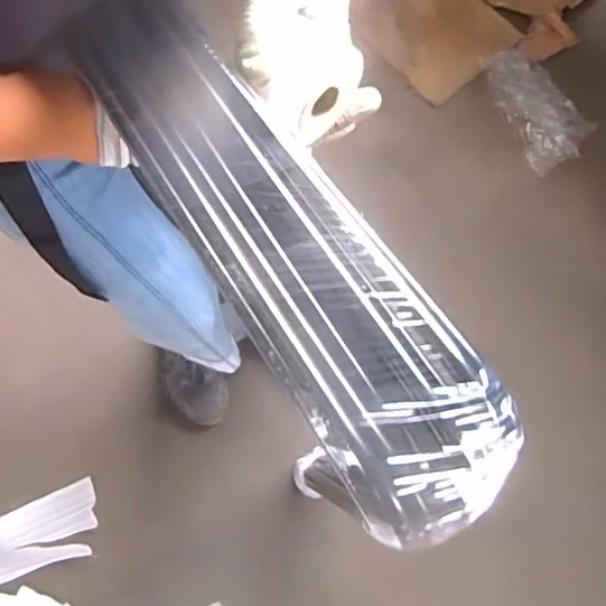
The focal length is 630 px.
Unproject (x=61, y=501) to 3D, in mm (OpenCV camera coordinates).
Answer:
(-403, 329, 1027)

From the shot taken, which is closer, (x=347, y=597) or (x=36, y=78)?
(x=36, y=78)

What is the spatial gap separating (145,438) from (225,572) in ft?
0.843

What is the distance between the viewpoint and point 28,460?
1.034 meters

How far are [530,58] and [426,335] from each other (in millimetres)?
1245

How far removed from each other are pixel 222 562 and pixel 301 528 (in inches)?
5.62

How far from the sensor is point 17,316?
1075 millimetres

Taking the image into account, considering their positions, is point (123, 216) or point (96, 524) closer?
point (123, 216)

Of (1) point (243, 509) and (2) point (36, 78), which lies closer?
(2) point (36, 78)

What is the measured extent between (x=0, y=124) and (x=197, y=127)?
0.111 m

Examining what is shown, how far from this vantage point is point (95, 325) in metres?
1.071

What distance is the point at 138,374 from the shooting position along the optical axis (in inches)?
42.42

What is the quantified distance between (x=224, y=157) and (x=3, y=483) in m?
0.926

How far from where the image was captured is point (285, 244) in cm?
30.9

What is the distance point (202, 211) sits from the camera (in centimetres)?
30.9

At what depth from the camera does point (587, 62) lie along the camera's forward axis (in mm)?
1425

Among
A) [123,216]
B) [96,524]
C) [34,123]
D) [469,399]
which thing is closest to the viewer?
[469,399]

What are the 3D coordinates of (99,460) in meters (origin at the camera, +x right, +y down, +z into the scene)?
(-0.344, 0.266, 1.045)

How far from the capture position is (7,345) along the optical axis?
42.10 inches

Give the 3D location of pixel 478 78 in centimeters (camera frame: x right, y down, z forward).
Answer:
(36.0, -46.3, 132.7)

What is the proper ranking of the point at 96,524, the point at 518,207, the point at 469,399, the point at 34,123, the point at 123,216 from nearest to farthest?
the point at 469,399 < the point at 34,123 < the point at 123,216 < the point at 96,524 < the point at 518,207

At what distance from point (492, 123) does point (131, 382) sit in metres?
0.871

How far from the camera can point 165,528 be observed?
104.2 centimetres
